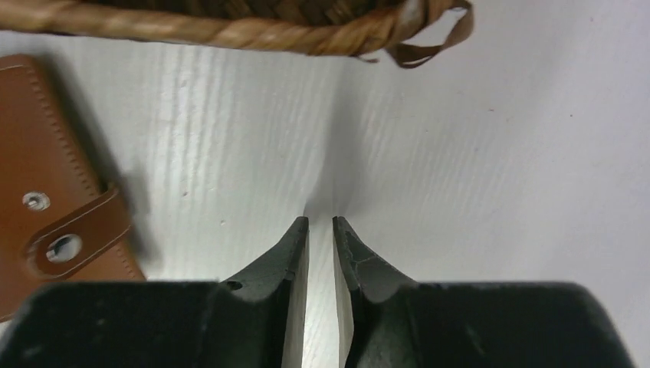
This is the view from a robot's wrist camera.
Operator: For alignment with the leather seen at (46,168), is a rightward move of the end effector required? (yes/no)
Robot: no
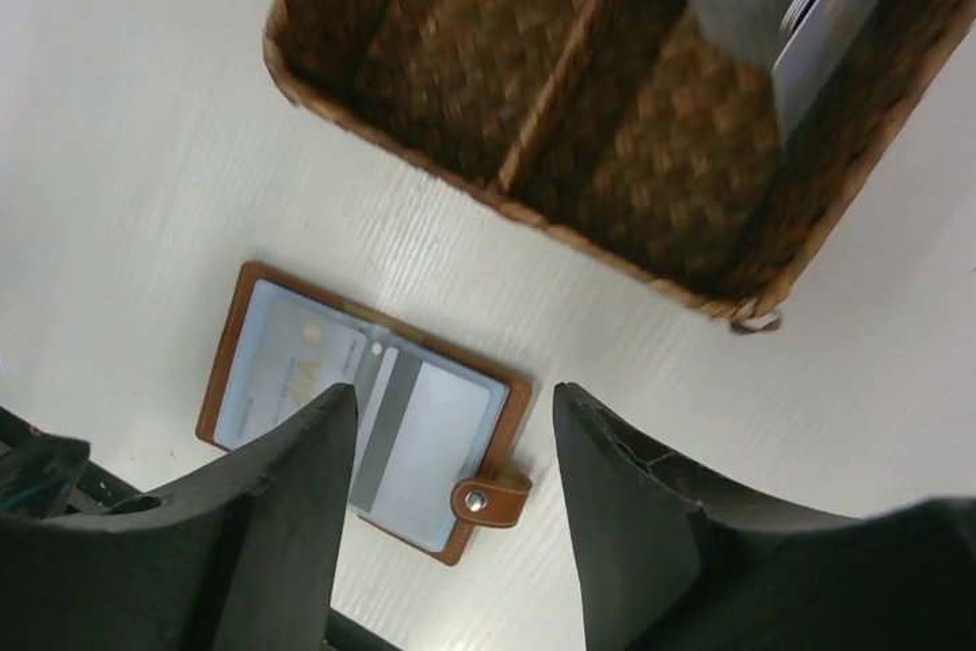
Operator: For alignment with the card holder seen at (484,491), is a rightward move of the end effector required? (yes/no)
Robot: yes
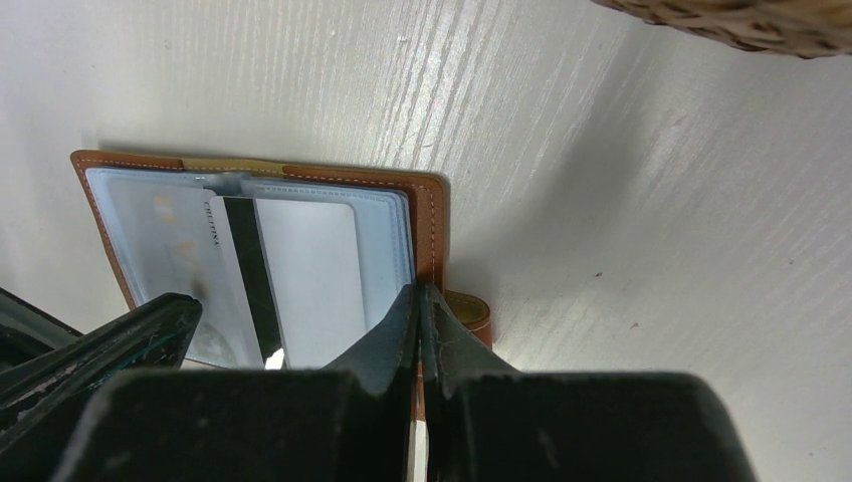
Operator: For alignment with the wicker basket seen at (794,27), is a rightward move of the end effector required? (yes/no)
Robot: yes
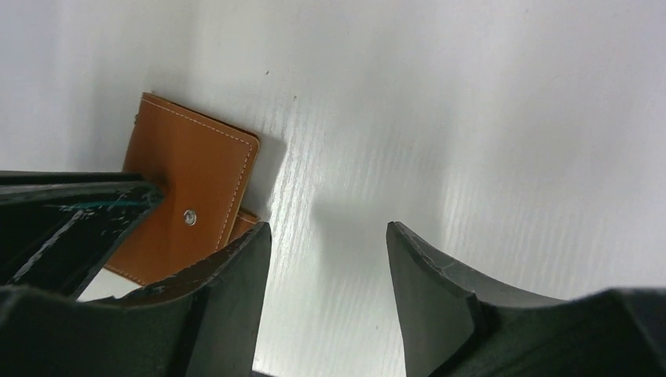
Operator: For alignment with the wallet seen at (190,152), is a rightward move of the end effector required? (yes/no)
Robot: no
